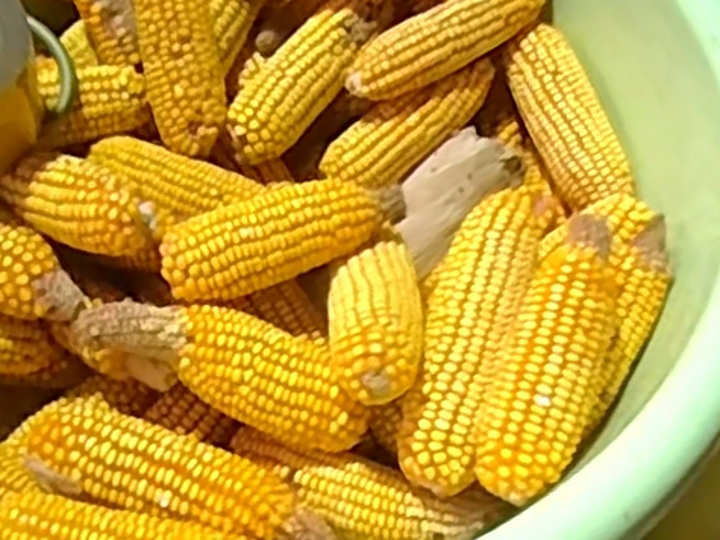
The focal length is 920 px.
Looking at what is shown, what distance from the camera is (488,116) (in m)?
0.65

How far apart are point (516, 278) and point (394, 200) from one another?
8.6cm

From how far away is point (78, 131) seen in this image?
0.55 meters

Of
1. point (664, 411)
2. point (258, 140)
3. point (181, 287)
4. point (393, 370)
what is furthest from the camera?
point (258, 140)

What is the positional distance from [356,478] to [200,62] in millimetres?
255

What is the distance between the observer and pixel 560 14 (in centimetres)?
62.4

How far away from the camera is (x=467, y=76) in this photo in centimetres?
59.4

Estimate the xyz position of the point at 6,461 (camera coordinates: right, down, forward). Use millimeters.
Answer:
(-182, 99, 471)

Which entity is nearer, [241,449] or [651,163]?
[241,449]

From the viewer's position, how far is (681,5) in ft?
1.74

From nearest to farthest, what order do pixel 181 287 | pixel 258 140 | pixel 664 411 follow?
pixel 664 411 → pixel 181 287 → pixel 258 140

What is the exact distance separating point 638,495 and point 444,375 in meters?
0.11

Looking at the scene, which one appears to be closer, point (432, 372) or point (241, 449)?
point (432, 372)

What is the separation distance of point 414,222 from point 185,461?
0.21m

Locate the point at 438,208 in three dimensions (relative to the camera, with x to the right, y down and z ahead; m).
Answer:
(0.049, -0.038, 0.572)

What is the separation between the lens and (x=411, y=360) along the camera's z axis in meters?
0.43

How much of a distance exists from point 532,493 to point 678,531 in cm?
23.8

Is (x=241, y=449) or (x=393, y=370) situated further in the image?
(x=241, y=449)

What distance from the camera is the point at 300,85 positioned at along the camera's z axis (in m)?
0.56

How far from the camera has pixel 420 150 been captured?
0.58 metres

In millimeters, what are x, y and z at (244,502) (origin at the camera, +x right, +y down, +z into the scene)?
(-56, 113, 445)

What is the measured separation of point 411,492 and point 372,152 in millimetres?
214

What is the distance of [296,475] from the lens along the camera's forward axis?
1.559ft
